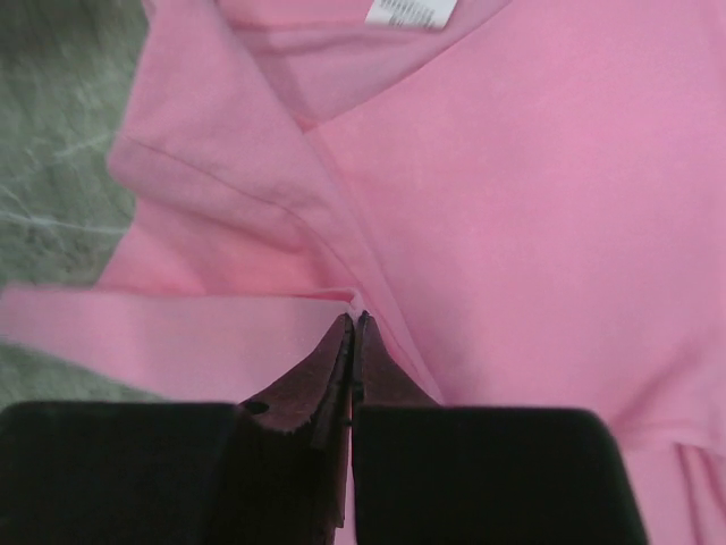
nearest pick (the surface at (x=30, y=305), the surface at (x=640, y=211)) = surface at (x=640, y=211)
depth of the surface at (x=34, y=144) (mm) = 208
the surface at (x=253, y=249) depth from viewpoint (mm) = 200
